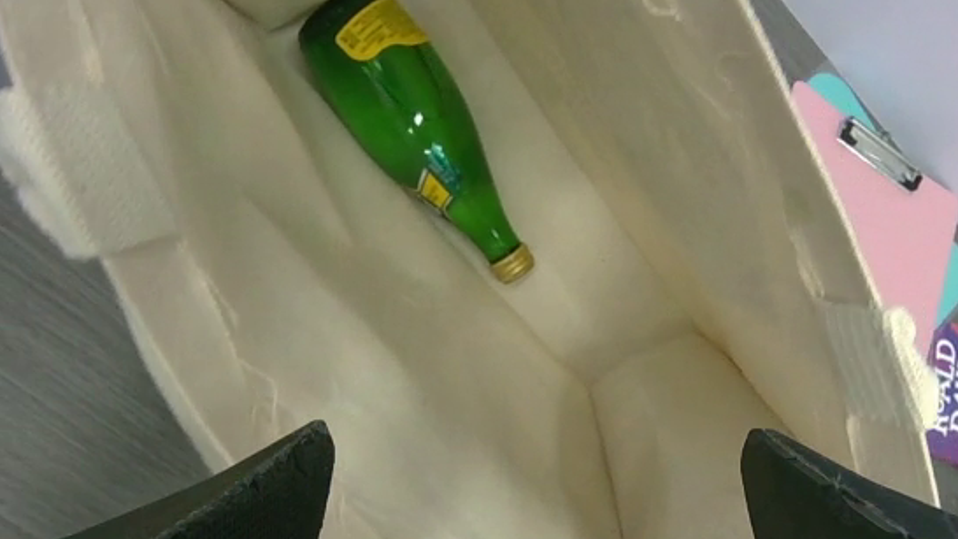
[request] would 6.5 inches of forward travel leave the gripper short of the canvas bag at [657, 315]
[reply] Yes.
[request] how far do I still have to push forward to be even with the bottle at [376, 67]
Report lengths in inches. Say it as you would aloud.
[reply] Eleven inches.
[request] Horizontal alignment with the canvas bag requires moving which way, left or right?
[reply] Right.
